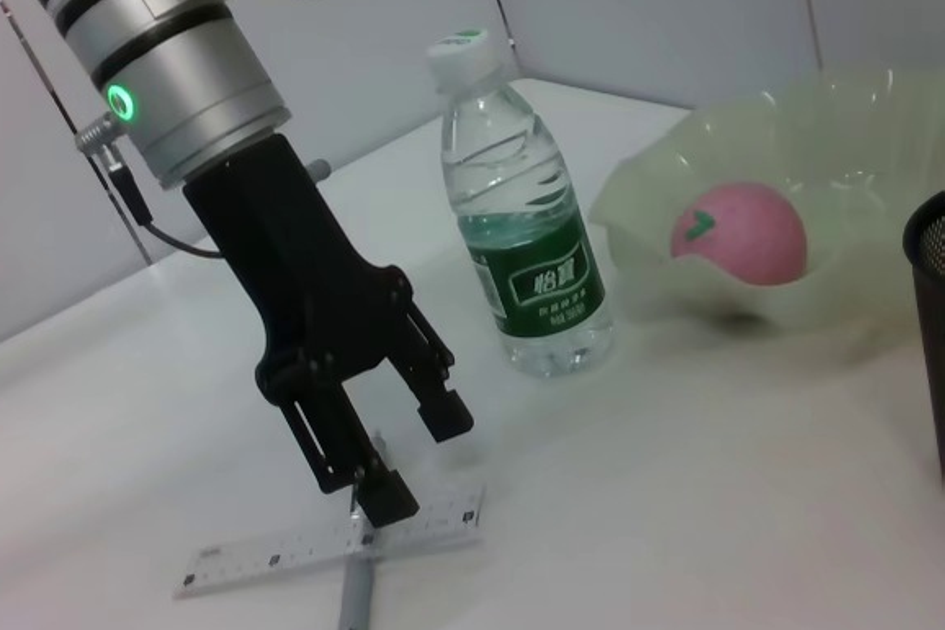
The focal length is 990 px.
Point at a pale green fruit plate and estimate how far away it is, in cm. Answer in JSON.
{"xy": [864, 121], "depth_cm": 56.2}
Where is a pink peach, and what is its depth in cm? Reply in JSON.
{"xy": [741, 234], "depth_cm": 47.5}
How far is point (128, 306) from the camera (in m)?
0.81
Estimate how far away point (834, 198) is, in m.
0.56
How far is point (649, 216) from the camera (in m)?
0.56
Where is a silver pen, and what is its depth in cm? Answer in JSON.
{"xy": [358, 596], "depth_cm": 41.8}
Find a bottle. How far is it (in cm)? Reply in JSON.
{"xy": [528, 226], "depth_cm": 47.2}
